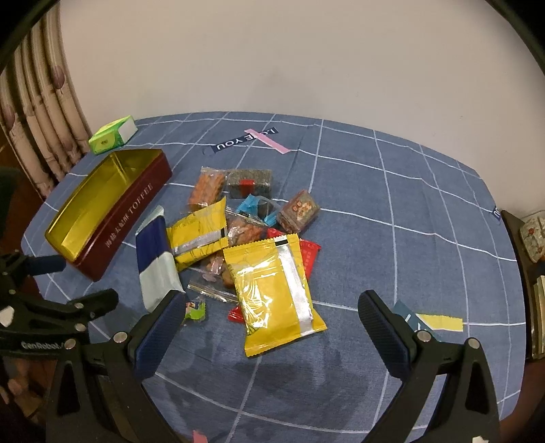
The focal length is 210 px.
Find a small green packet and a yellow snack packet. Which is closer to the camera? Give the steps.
Small green packet: at (112, 136), depth ≈ 41.6 cm
Yellow snack packet: at (267, 271), depth ≈ 18.4 cm
Depths: 18.4 < 41.6
Answer: yellow snack packet
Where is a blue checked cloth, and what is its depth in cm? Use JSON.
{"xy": [405, 225], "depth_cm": 25.3}
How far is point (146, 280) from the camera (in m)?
0.197
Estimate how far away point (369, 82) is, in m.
0.339
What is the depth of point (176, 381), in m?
0.149
